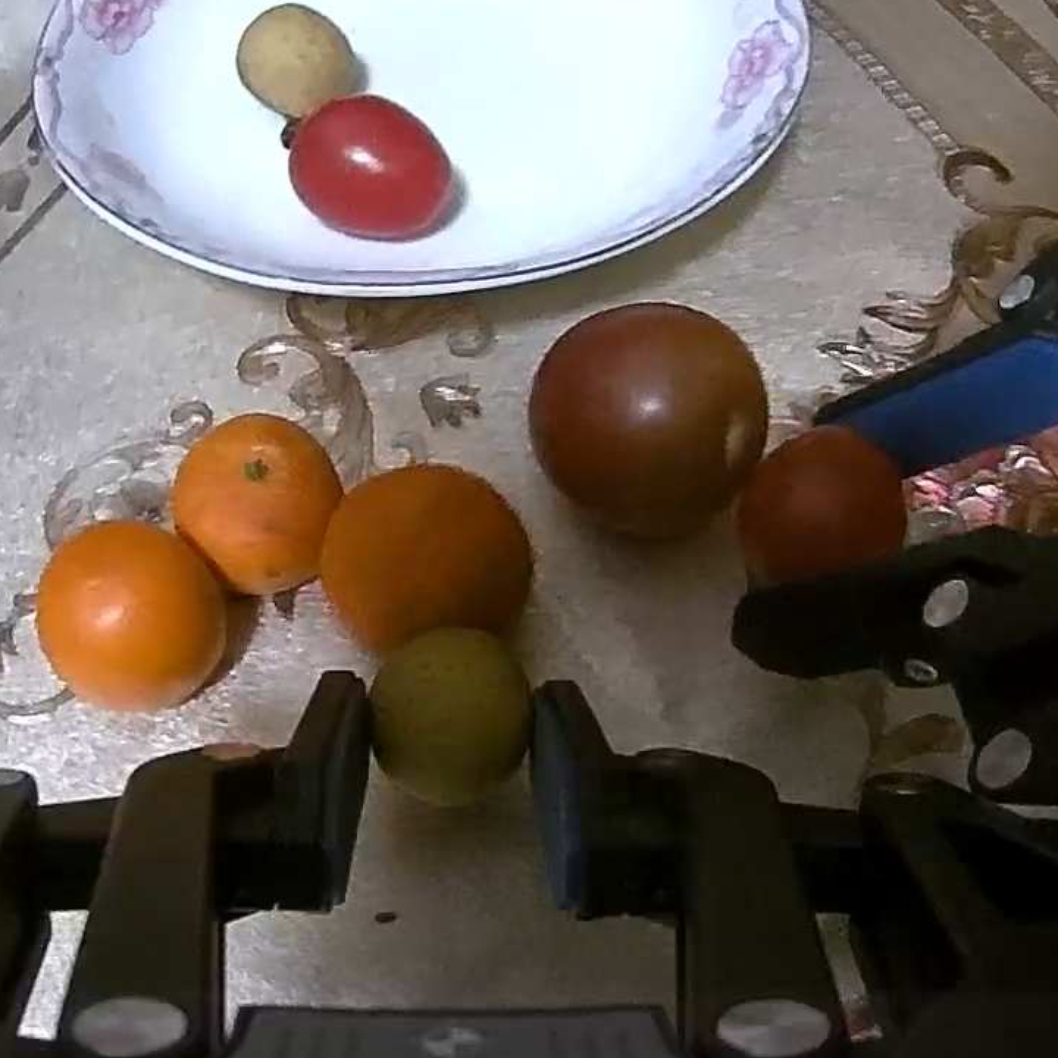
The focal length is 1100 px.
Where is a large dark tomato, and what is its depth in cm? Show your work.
Pixel: (647, 418)
Endpoints: (566, 500), (733, 333)
Size in the image = √((733 − 566)² + (500 − 333)²) = 236 px
Actual size ≈ 4.0 cm
Distance = focal length × actual size ÷ size in the image = 1100 × 4.0 ÷ 236 = 18.6 cm
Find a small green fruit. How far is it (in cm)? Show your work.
Pixel: (448, 711)
Endpoints: (450, 628), (450, 807)
Size in the image = 807 − 628 = 179 px
Actual size ≈ 2.5 cm
Distance = focal length × actual size ÷ size in the image = 1100 × 2.5 ÷ 179 = 15.4 cm
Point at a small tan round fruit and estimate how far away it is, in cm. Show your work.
Pixel: (297, 58)
Endpoints: (244, 86), (345, 34)
Size in the image = √((345 − 244)² + (86 − 34)²) = 114 px
Actual size ≈ 2.6 cm
Distance = focal length × actual size ÷ size in the image = 1100 × 2.6 ÷ 114 = 25.1 cm
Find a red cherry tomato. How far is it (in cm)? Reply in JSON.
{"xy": [371, 165], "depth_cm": 21.3}
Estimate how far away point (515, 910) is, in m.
0.163
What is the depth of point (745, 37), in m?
0.240
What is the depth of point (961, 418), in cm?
16.1
